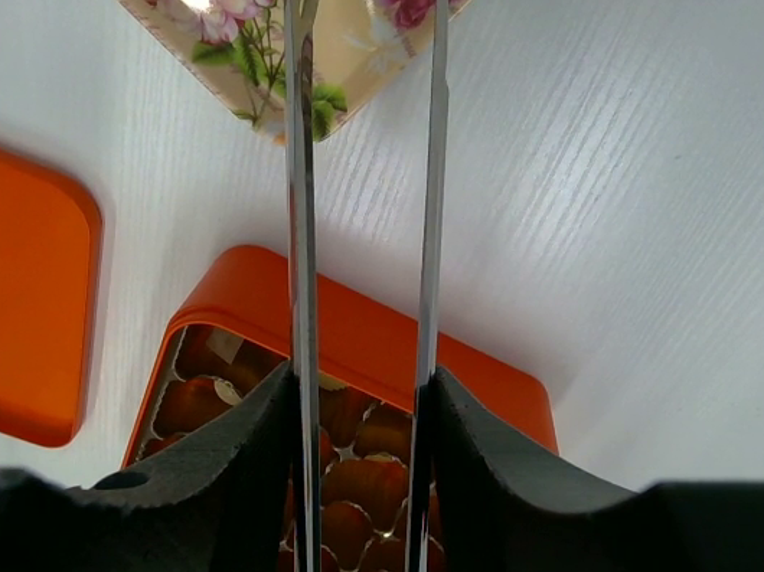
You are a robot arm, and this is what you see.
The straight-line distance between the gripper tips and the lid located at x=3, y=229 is twenty-two centimetres.
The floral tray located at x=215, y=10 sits twenty centimetres from the camera.
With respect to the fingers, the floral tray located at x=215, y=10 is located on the left.
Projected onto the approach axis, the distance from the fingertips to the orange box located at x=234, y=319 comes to five centimetres.
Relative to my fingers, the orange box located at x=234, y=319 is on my left.
